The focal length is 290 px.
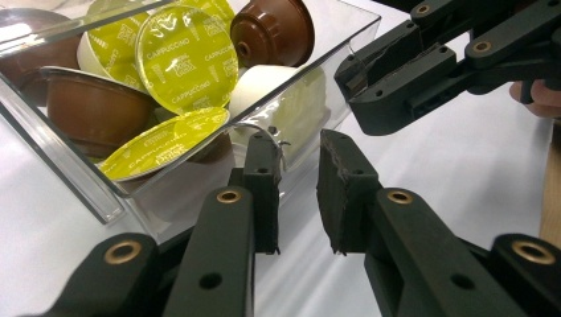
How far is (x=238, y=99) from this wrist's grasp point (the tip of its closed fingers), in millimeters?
45

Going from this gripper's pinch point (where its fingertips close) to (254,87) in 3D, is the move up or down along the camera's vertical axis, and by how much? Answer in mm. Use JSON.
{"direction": "up", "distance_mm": 34}

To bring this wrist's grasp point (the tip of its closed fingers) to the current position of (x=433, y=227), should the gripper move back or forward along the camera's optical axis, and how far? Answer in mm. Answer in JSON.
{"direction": "back", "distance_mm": 53}

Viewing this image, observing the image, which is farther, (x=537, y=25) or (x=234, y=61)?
(x=234, y=61)

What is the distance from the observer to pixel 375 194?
7.0 cm

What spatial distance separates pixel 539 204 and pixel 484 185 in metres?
0.04

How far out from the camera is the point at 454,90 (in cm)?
10.5

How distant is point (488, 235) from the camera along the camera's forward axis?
0.618ft

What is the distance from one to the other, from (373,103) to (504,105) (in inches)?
10.12

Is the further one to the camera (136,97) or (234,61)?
(234,61)

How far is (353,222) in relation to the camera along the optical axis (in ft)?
0.24

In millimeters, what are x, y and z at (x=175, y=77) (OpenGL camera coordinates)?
(-48, 38, -132)

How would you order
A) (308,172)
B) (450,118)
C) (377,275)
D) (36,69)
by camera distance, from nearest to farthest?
1. (377,275)
2. (36,69)
3. (308,172)
4. (450,118)

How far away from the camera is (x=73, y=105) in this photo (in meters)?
0.12

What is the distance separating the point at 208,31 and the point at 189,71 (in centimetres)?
2.5

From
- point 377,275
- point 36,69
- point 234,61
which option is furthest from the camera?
point 234,61

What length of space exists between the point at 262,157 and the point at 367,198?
0.03 meters

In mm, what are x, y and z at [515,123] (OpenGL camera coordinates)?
(218, 33, -264)

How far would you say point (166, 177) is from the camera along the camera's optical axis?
3.00 inches

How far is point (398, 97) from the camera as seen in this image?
4.26 inches

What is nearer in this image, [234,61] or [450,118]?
[234,61]

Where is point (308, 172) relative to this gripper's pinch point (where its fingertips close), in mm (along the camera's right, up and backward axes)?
(10, -8, -96)

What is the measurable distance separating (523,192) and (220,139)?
0.781ft

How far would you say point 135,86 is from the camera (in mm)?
128

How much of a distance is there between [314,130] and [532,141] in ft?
0.77

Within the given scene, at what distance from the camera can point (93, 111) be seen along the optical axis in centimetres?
11.7

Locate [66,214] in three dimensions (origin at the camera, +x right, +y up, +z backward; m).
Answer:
(-0.132, -0.034, -0.175)
